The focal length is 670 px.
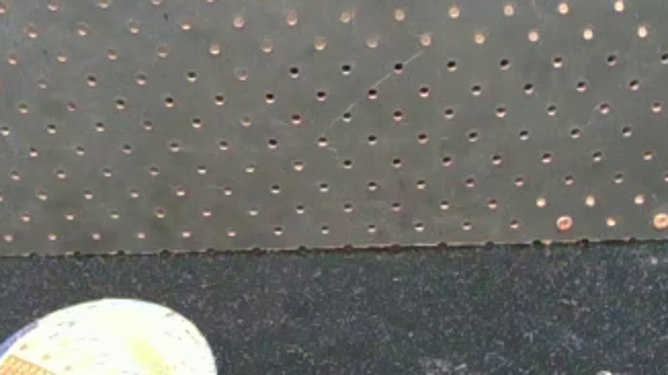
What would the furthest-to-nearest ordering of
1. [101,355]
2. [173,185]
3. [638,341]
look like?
[173,185] → [638,341] → [101,355]

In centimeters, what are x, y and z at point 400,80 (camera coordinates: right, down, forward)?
(3.2, -5.2, 33.1)

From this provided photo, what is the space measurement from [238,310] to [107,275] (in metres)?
0.081

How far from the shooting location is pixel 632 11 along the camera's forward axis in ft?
1.040

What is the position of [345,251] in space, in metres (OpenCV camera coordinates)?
(0.005, 0.035, 0.375)

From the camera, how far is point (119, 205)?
36.4 cm

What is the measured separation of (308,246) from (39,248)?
0.510 ft

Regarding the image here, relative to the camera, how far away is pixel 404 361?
0.999 ft

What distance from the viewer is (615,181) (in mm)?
357

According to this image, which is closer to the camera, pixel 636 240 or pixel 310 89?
pixel 310 89

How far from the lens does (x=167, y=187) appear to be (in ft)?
1.176

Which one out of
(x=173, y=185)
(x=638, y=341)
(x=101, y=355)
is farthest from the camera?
(x=173, y=185)

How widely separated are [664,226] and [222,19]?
0.836 feet

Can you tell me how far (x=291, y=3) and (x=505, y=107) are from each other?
0.116m

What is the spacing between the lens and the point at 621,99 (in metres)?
0.337

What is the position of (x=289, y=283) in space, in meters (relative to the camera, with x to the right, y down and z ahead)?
(-0.024, 0.050, 0.352)

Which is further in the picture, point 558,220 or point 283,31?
point 558,220

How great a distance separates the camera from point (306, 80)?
33.1 cm

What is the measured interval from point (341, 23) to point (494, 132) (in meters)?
0.095

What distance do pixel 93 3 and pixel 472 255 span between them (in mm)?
234

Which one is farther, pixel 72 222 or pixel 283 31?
pixel 72 222

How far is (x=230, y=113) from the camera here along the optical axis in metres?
0.339

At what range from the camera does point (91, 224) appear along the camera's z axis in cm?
36.9
